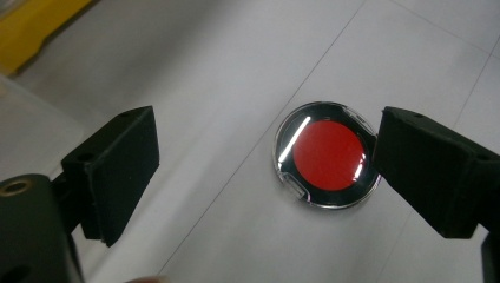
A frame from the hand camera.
Measure the straight-line distance from the yellow organizer located at x=35, y=17 to the red disc located at x=328, y=151. [inches] Roughly is fine.
about 7 inches
Would a 3 inches slot accommodate the red disc located at x=328, y=151 widthwise?
yes
